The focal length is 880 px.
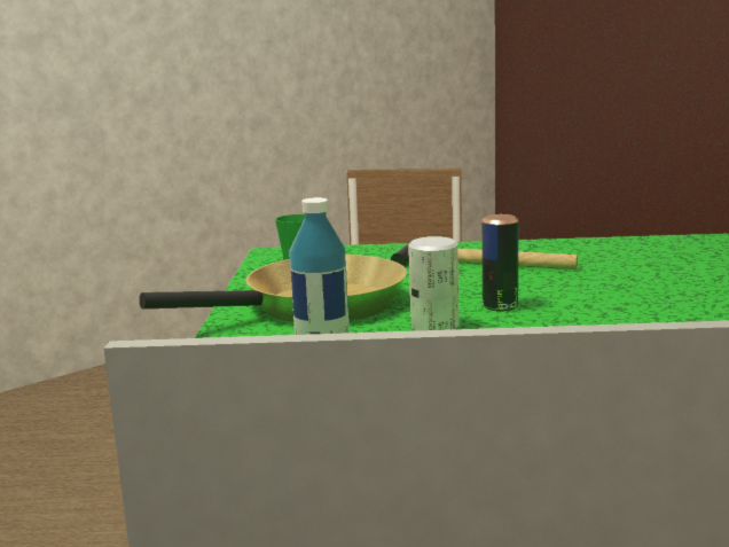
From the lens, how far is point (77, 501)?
2.701 metres

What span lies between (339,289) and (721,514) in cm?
49.6

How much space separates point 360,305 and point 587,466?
1.445 ft

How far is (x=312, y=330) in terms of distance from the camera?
3.514 ft

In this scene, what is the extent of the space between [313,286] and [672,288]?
606 mm

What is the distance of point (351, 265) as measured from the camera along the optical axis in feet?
4.687

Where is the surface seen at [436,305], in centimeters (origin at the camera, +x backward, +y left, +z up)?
(-116.2, -9.5, -4.3)

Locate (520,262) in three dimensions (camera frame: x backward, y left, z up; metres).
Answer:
(-1.479, -0.265, 0.019)

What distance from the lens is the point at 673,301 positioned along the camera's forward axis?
50.20 inches

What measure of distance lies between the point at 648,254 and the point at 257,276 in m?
0.695

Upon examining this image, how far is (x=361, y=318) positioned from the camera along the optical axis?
49.56 inches

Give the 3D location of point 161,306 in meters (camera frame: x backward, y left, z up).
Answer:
(-1.171, 0.266, -0.043)

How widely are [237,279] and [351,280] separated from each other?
0.203 m

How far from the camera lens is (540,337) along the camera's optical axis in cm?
86.4

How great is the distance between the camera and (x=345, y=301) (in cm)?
108.2

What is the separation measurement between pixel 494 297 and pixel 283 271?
352mm

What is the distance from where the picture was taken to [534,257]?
147.1cm

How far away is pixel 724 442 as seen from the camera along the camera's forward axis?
88.9 cm
